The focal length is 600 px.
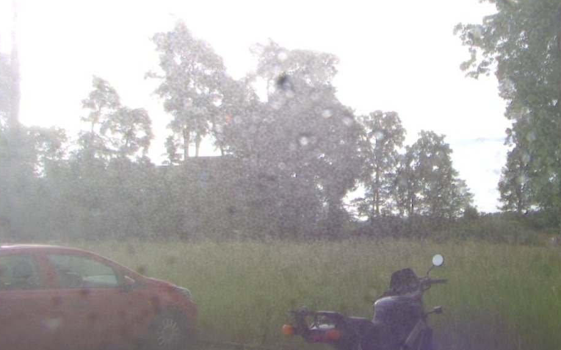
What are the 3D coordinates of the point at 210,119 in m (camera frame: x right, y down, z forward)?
(-6.39, -4.87, 58.04)

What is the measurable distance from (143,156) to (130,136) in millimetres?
2722

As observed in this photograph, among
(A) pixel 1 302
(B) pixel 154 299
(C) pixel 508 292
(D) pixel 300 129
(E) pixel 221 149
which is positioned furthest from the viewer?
(E) pixel 221 149

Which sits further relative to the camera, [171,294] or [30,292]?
[171,294]

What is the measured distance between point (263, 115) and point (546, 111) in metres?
36.0

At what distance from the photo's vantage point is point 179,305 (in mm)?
7925

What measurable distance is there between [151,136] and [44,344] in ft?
242

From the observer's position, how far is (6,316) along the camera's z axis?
20.4 ft

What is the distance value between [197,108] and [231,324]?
43297 mm

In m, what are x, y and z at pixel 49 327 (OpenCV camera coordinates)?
(-2.41, 1.56, 6.54)

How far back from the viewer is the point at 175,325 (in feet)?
25.8

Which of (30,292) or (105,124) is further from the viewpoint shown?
(105,124)

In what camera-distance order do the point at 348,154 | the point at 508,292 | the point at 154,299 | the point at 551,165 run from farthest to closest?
the point at 348,154, the point at 551,165, the point at 154,299, the point at 508,292

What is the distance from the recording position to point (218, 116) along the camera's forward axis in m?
59.1

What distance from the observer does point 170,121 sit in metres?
60.2

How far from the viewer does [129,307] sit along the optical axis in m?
7.31

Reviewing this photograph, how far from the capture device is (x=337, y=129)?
176ft

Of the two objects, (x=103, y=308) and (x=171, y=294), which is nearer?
(x=103, y=308)

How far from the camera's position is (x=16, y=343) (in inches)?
247

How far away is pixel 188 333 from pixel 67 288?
1881mm

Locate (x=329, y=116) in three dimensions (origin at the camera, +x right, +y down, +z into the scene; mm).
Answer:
(4425, -4880, 52804)

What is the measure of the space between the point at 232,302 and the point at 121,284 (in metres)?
2.06

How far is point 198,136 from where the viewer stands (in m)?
53.7
